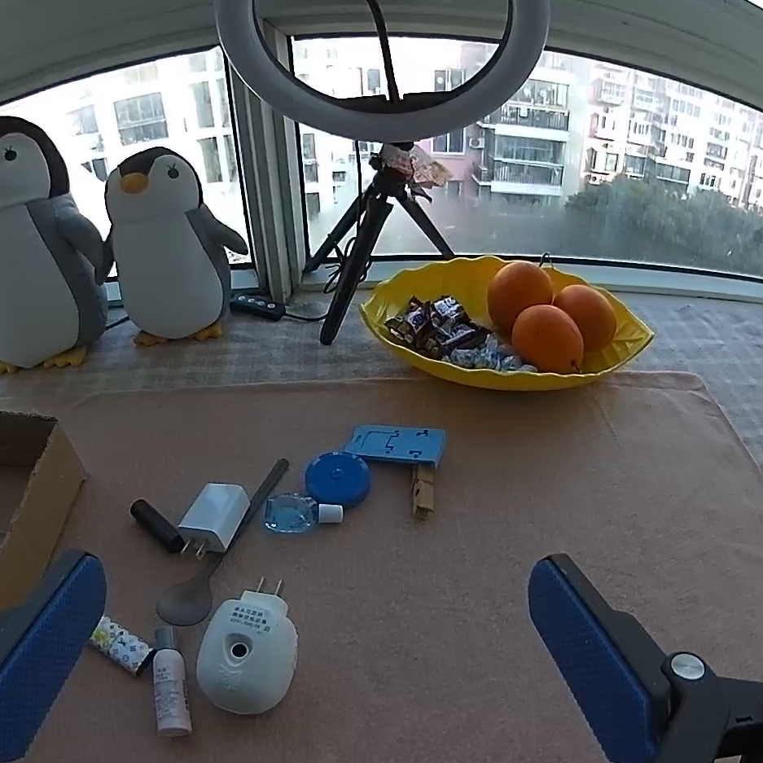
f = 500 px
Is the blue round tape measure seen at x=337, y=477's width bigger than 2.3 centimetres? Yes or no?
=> yes
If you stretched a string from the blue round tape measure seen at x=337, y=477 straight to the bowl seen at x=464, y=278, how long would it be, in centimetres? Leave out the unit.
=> 30.2
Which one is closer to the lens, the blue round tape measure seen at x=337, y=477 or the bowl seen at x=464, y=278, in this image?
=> blue round tape measure
